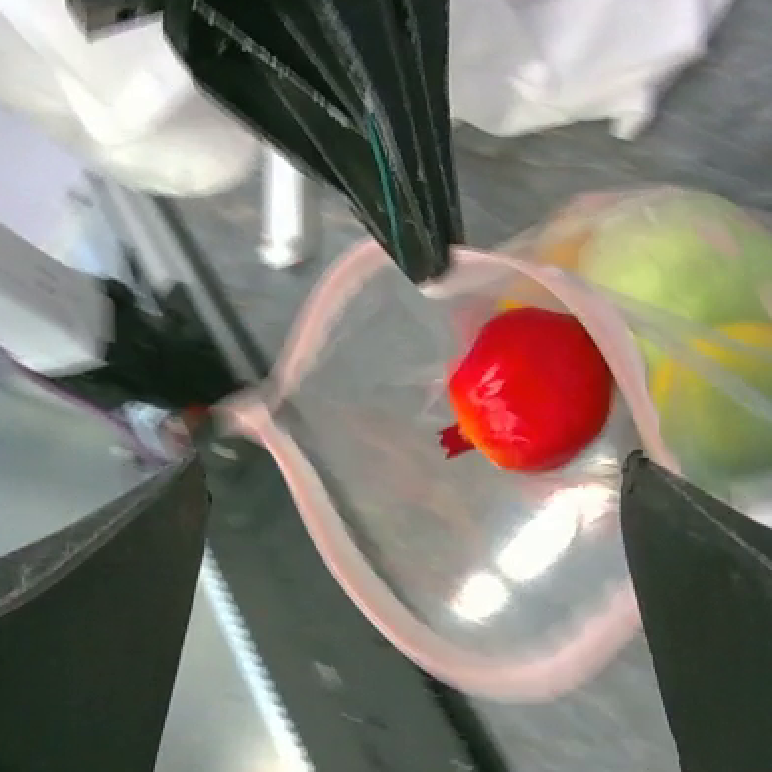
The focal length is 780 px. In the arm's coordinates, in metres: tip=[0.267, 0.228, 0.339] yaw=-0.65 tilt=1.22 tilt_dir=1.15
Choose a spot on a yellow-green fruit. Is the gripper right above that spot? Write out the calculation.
Yellow-green fruit: at (725, 441)
Spot straight below the gripper: (738, 555)
Gap right in the picture ~ 0.029 m
Gap up in the picture ~ 0.032 m
Picture right, in the arm's axes = (cos(yaw), sin(yaw)) = (cos(-0.65), sin(-0.65)) = (0.796, -0.605)
Picture up, in the arm's axes = (-sin(yaw), cos(yaw)) = (0.605, 0.796)
Move = gap right * picture right + gap up * picture up = 0.029 * (0.796, -0.605) + 0.032 * (0.605, 0.796) = (0.042, 0.008) m
New position = tip + move = (0.267, 0.228) + (0.042, 0.008) = (0.309, 0.236) m
Distance to move = sqrt(0.042**2 + 0.008**2) = 0.043 m
Lined up (within 0.02 m)? 0.043 >= 0.02, so no
